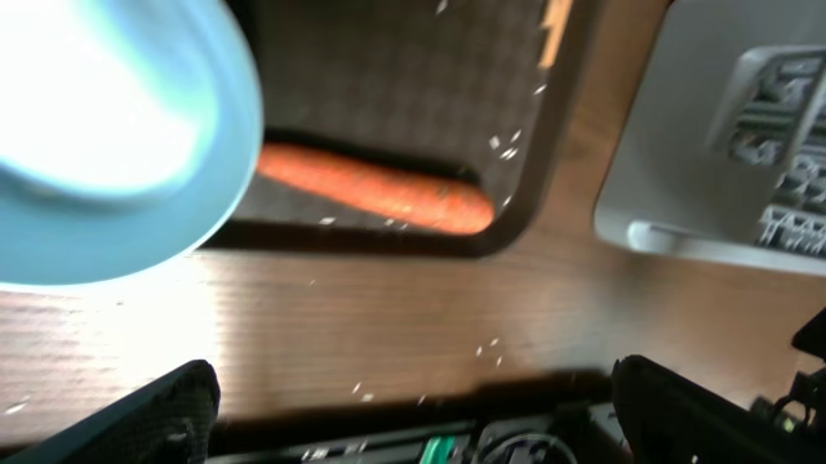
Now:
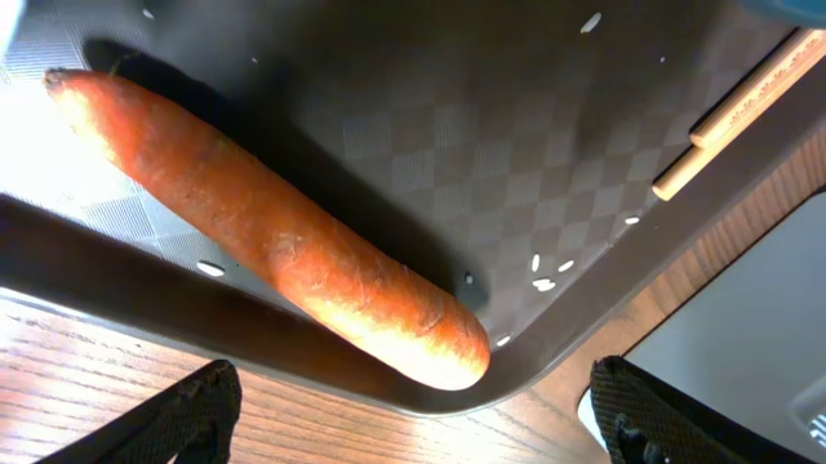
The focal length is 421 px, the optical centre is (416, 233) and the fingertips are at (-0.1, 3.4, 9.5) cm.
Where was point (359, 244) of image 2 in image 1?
[389, 171]
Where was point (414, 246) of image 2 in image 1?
[421, 162]
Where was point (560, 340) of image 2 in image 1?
[538, 182]
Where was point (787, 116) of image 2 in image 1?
out of view
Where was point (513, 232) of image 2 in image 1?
[471, 131]
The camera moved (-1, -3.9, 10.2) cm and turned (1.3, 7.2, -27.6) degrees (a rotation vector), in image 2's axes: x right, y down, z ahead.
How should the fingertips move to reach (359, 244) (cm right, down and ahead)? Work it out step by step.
Match in image 1: (389, 171)
Lens distortion: small
Corrected for the turn = (389, 171) rotated by (-1.3, -7.2, 27.6) degrees = (367, 162)
Shift in y = 162 − 244 = -82 px
Pixels from centre = 162 − 233 = -71 px
Depth = (focal length × move down − pixels from centre × move ahead) / shift = (421 × (-3.9) − (-71) × 10.2) / (-82) = (-1641.9 − (-724.2)) / (-82) = -917.7 / (-82) = 11.2 cm
Right of the camera = (x − centre x) × depth / focal length = (359 − 416) × 11.2 / 421 = -1.5 cm
Down from the camera = (y − centre y) × depth / focal length = (244 − 233) × 11.2 / 421 = 0.3 cm
Offset = (right, down, depth) − fingertips = (-1.5, 0.3, 11.2) − (-0.1, 3.4, 9.5) = (-1.4, -3.1, 1.7) cm
Between the fingers? no
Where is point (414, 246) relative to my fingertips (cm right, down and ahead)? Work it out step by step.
Match in image 1: (421, 162)
Lens distortion: small
Corrected for the turn = (421, 162) rotated by (-1.3, -7.2, 27.6) degrees = (400, 169)
Shift in y = 169 − 246 = -77 px
Pixels from centre = 169 − 233 = -64 px
Depth = (focal length × move down − pixels from centre × move ahead) / shift = (421 × (-3.9) − (-64) × 10.2) / (-77) = (-1641.9 − (-652.8)) / (-77) = -989.1 / (-77) = 12.8 cm
Right of the camera = (x − centre x) × depth / focal length = (414 − 416) × 12.8 / 421 = -0.1 cm
Down from the camera = (y − centre y) × depth / focal length = (246 − 233) × 12.8 / 421 = 0.4 cm
Offset = (right, down, depth) − fingertips = (-0.1, 0.4, 12.8) − (-0.1, 3.4, 9.5) = (0.0, -3.0, 3.3) cm
Between the fingers? no
